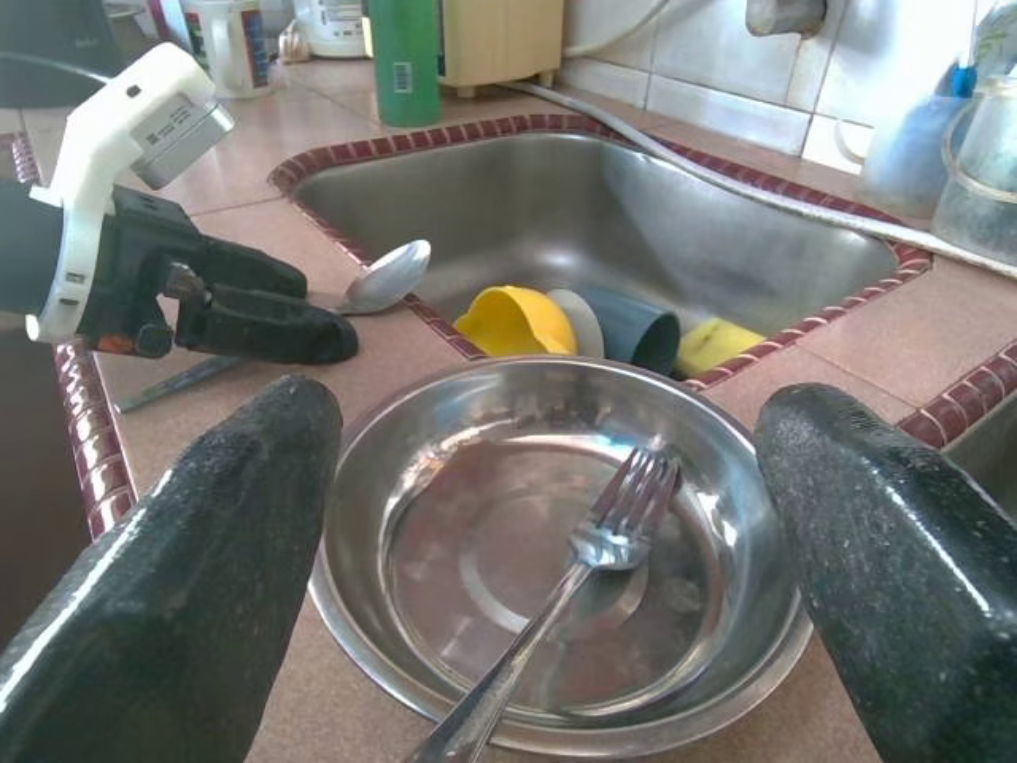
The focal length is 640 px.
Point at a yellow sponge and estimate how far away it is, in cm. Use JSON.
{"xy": [715, 340], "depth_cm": 53.4}
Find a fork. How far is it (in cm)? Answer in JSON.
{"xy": [612, 536], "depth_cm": 20.9}
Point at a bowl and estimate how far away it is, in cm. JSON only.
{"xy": [464, 485], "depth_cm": 22.5}
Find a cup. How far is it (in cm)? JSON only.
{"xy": [224, 27], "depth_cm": 63.8}
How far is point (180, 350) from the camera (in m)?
0.294
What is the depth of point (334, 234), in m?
0.404
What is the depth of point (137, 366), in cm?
28.4
